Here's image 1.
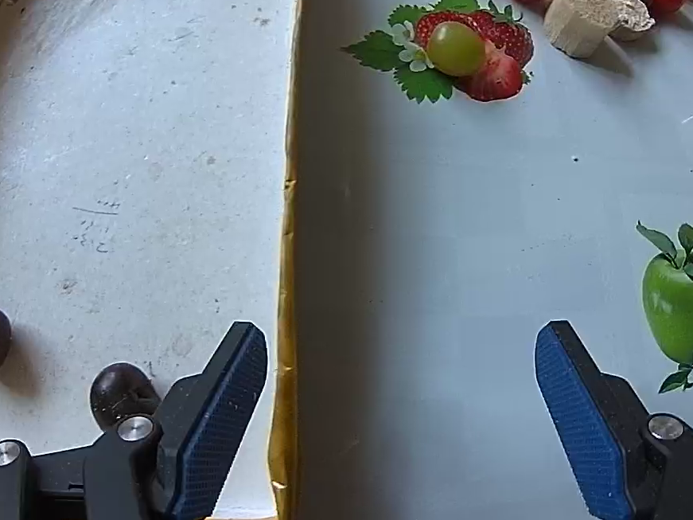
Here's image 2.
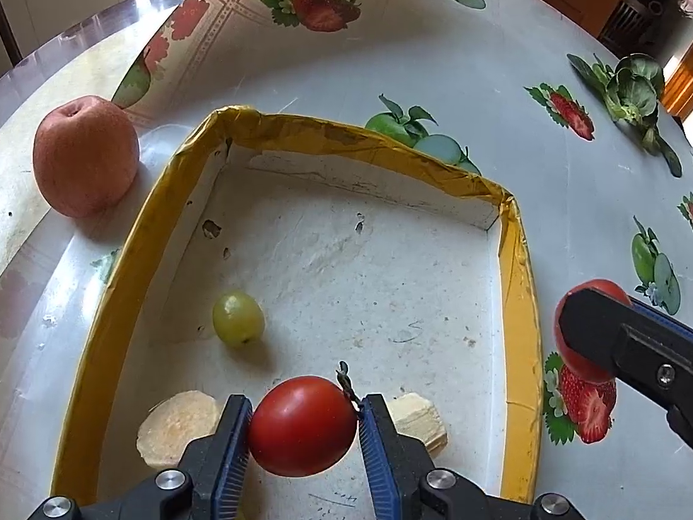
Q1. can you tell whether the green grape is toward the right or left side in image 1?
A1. right

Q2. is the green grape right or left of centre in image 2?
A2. left

